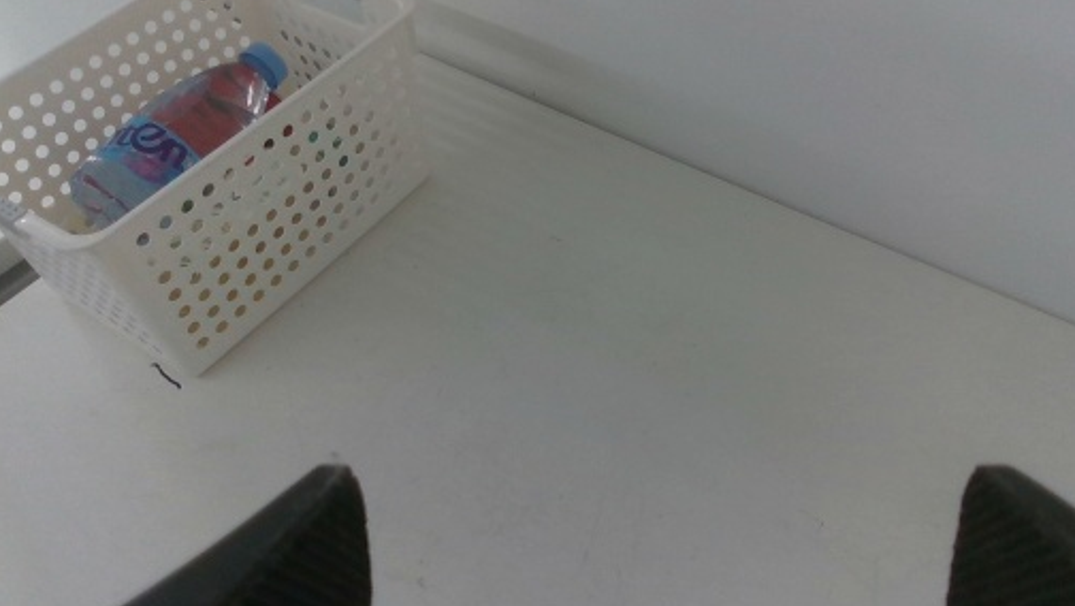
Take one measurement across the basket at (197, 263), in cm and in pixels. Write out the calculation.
Actual size: about 21.3 cm
Edges: (112, 16), (325, 265)
Size in pixels = sqrt((325 - 112)^2 + (265 - 16)^2) = 328 px
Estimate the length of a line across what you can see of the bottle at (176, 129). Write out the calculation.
Actual size: about 16.3 cm
Edges: (76, 202), (279, 57)
Size in pixels = sqrt((279 - 76)^2 + (202 - 57)^2) = 249 px
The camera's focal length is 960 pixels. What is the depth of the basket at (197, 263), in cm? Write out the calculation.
Depth = focal length * actual size / size in pixels = 960 * 21.3 / 328 = 62.3 cm
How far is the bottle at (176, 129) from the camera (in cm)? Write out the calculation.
Depth = focal length * actual size / size in pixels = 960 * 16.3 / 249 = 62.8 cm
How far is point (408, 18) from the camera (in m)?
0.62
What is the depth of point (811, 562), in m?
0.53
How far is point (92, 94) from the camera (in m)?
0.65
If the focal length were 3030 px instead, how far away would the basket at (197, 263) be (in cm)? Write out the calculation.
Depth = focal length * actual size / size in pixels = 3030 * 21.3 / 328 = 196.8 cm
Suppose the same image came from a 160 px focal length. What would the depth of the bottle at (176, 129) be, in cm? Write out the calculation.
Depth = focal length * actual size / size in pixels = 160 * 16.3 / 249 = 10.5 cm
